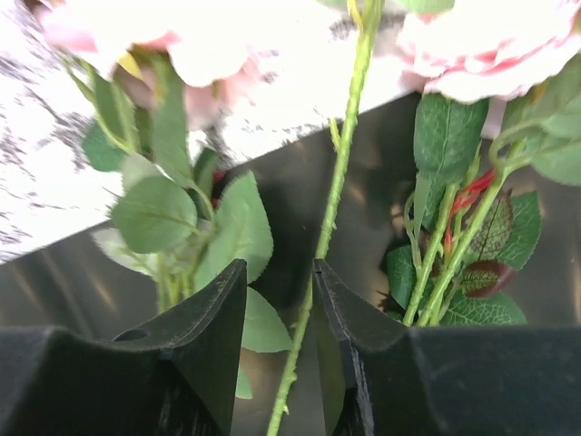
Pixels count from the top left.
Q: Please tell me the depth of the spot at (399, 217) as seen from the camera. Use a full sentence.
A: Along the camera's viewing axis, the spot at (399, 217) is 178 millimetres out.
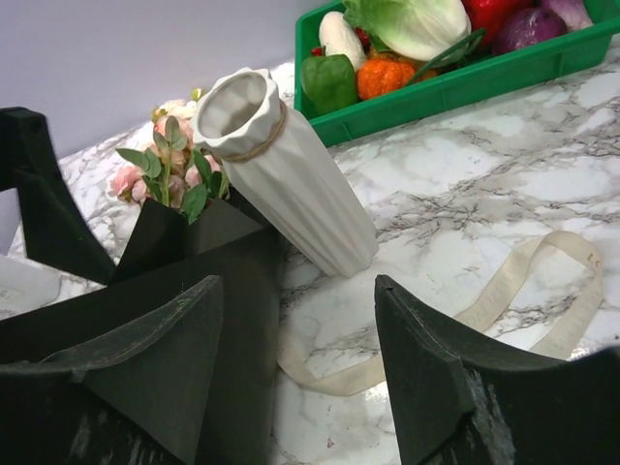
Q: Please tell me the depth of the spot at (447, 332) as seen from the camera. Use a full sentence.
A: Along the camera's viewing axis, the spot at (447, 332) is 87 millimetres out.
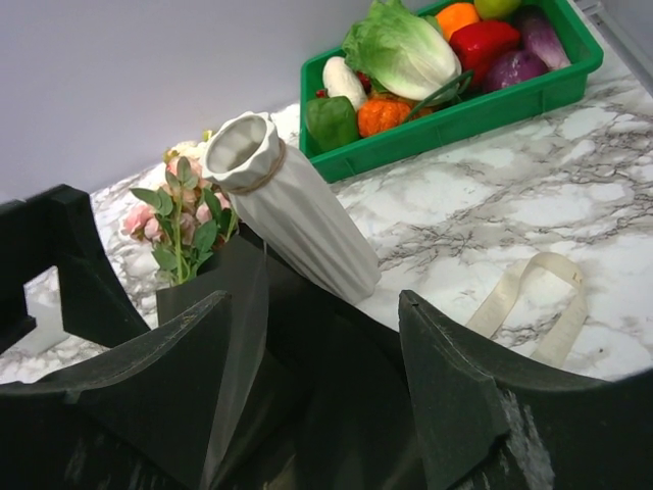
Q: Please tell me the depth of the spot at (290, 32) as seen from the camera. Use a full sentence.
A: Along the camera's viewing axis, the spot at (290, 32) is 641 millimetres out.
